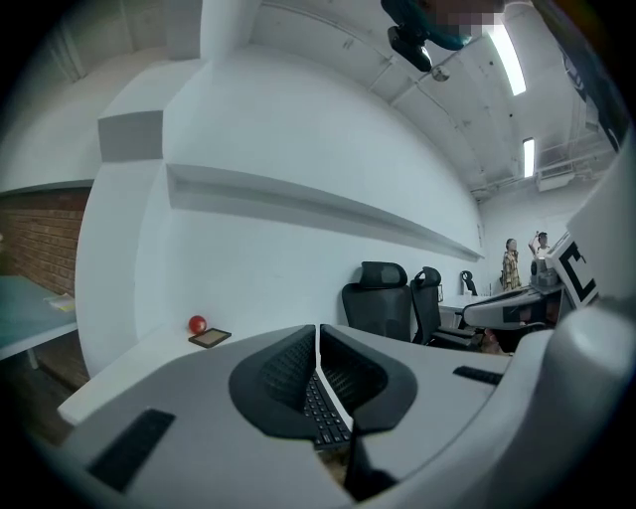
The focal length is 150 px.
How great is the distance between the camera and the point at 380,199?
0.930 meters

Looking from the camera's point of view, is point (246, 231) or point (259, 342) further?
point (246, 231)

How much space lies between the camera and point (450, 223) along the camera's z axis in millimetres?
1524

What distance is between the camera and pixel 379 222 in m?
1.145

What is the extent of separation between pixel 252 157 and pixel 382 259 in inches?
42.57

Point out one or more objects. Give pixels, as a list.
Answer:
- keyboard [324, 417]

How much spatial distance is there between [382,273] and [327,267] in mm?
380

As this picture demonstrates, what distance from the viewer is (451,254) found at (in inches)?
74.35

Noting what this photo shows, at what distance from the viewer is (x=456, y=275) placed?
1954 mm

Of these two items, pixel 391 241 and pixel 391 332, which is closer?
pixel 391 332

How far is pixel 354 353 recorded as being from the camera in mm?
66

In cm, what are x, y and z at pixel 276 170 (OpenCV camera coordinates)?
(-19.8, -39.0, 64.7)

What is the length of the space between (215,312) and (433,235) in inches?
77.03

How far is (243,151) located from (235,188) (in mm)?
207

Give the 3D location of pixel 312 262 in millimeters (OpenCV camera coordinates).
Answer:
(-35, 59, 868)

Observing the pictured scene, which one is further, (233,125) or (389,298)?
(389,298)

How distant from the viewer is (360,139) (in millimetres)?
913

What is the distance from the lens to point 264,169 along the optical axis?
0.623m
